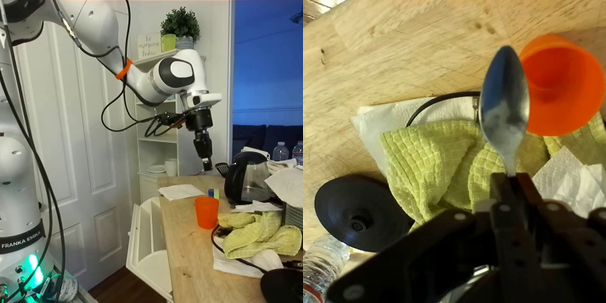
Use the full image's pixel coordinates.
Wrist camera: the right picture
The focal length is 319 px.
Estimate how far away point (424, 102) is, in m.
0.36
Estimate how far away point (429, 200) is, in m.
0.35
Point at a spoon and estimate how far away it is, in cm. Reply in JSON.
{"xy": [505, 99], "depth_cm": 15.1}
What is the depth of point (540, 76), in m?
0.32
